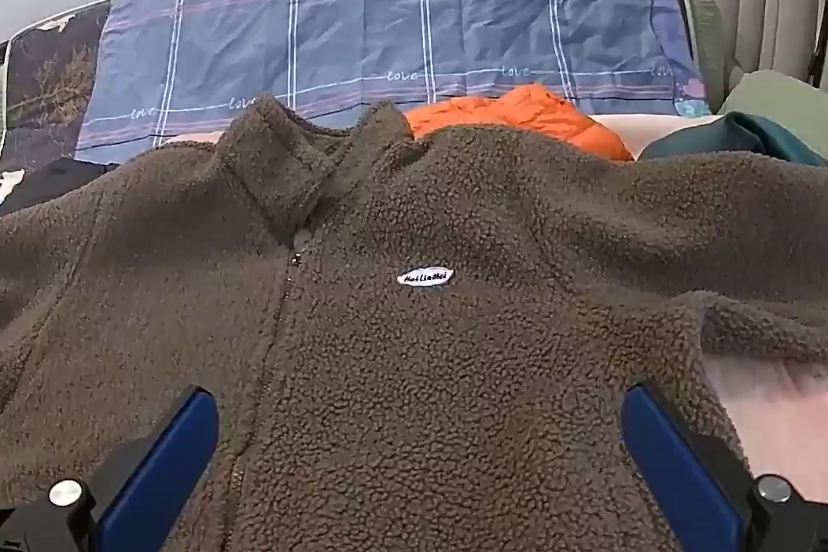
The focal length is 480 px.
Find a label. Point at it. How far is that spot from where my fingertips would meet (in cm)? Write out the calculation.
Where the fingertips would meet: pixel (426, 383), depth ≈ 12.9 cm
Label: pixel (423, 277), depth ≈ 35.9 cm
Ahead = object depth - fingertip depth = 35.9 - 12.9 = 23.0 cm
Right of the fingertips ≈ -0.1 cm
Down from the fingertips ≈ -1.6 cm
Total distance = √(ahead² + right² + down²) = √(23.0² + (-0.1)² + (-1.6)²) = 23.1 cm
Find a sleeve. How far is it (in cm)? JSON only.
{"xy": [823, 280], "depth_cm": 27.2}
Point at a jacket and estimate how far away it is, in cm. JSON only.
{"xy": [430, 367], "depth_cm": 28.8}
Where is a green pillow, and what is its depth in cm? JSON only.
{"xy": [823, 130], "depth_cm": 70.4}
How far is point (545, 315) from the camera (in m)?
0.305
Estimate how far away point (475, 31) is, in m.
1.031
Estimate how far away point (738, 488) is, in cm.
6.1
